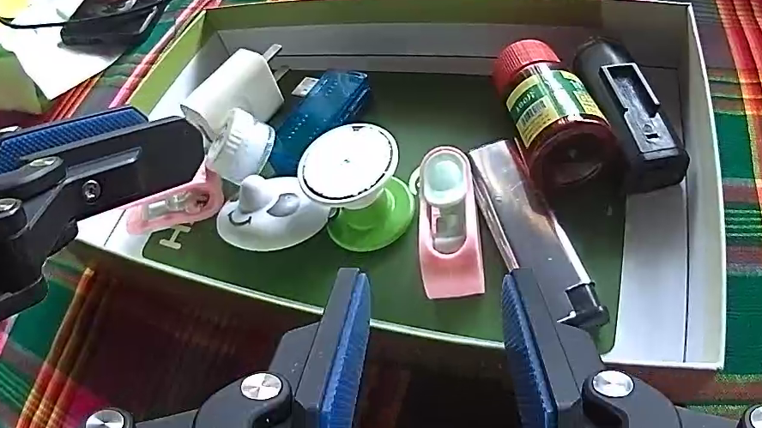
[request] Hauling the white panda-face dome over to the silver lighter, which side of the white panda-face dome is the trailing side, left or right?
[reply] Left.
[request] Would a small pan to the right move the red-capped brown bottle @ (554, 118) closer to the edge of the picture?
[reply] No.
[request] If this photo were turned upside down, would the silver lighter show up to the right or left of the white panda-face dome?
[reply] Left.
[request] Scanning this photo from bottom to top, which do you reach first, the white charger or the white panda-face dome?
[reply] The white panda-face dome.
